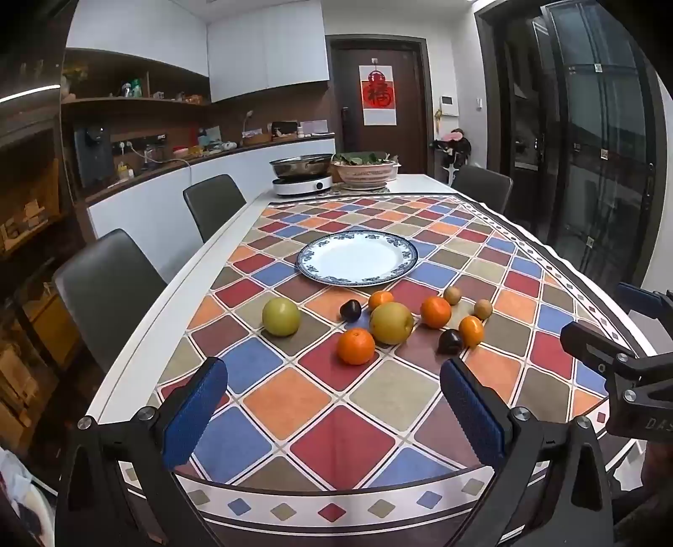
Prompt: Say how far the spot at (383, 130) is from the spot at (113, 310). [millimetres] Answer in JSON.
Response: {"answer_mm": 2597}

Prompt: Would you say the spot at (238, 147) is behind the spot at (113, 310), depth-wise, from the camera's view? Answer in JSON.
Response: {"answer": true}

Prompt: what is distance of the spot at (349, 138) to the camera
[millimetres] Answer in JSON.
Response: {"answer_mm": 2271}

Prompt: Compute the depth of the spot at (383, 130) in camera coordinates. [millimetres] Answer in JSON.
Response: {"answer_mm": 2223}

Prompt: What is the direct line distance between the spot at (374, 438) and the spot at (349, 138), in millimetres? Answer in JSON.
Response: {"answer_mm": 2623}

